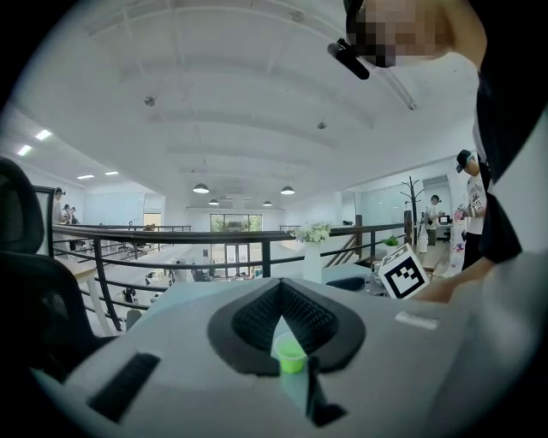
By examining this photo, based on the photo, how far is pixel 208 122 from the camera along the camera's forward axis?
252.5 cm

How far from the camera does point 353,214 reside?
4797 mm

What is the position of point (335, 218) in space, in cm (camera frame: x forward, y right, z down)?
(424.1, 200.3, 0.8)

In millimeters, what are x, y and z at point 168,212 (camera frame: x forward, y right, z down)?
(4287, -4390, -233)

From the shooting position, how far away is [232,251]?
7.09m

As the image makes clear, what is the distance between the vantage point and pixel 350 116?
7.765ft

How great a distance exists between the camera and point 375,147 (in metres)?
2.50

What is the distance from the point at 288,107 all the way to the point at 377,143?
228.1 cm

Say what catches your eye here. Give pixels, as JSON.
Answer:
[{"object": "green cup", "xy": [289, 352]}]

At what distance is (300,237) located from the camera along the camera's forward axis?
59.1cm

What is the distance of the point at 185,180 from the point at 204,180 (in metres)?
0.84

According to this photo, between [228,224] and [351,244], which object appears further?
[228,224]

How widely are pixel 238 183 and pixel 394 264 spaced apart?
614.4 cm

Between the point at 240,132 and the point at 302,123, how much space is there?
166.4cm

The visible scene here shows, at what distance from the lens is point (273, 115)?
253.6cm

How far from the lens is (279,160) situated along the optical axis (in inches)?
175.89

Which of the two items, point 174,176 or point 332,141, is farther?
point 174,176

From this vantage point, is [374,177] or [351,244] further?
[351,244]
